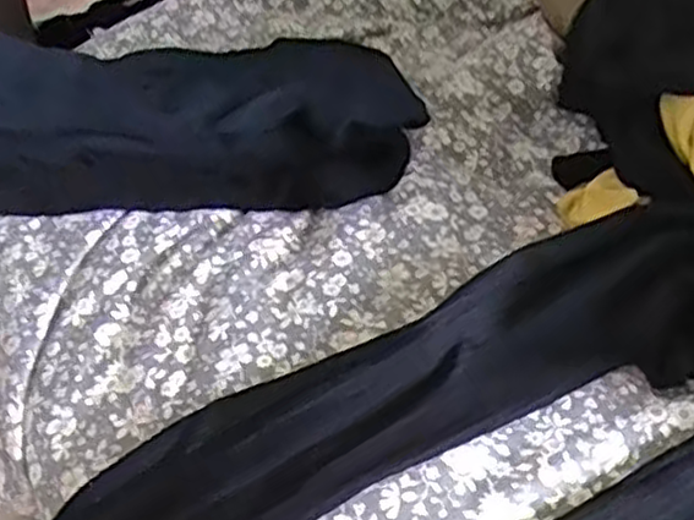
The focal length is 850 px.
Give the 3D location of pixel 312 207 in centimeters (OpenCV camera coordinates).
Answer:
(-2.2, -3.3, 54.7)

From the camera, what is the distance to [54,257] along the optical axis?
0.525 m

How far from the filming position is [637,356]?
430mm

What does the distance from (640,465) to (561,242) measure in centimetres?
11.9

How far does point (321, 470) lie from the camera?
0.378 metres

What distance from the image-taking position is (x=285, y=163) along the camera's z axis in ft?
1.784

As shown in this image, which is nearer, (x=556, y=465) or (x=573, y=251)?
(x=556, y=465)

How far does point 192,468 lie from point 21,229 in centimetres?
24.0

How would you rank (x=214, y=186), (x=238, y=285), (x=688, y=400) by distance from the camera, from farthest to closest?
(x=214, y=186)
(x=238, y=285)
(x=688, y=400)

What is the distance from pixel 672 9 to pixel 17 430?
41.7cm

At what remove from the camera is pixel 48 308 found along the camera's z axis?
1.634 ft

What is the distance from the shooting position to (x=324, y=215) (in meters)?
0.539

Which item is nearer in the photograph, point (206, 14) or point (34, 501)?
point (34, 501)

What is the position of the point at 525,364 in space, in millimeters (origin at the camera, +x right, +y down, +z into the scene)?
(87, 52, 419)

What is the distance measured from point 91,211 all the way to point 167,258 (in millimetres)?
71

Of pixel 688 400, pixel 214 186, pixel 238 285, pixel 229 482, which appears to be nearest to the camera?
pixel 229 482

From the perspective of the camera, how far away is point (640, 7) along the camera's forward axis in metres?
0.504

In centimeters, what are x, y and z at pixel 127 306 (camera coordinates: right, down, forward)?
(-12.9, 2.7, 49.3)

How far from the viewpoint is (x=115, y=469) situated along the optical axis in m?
0.409

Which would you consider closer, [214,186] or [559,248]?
[559,248]

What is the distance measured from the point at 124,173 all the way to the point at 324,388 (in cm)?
22.1

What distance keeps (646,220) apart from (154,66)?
343 millimetres

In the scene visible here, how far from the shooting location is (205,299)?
481 millimetres
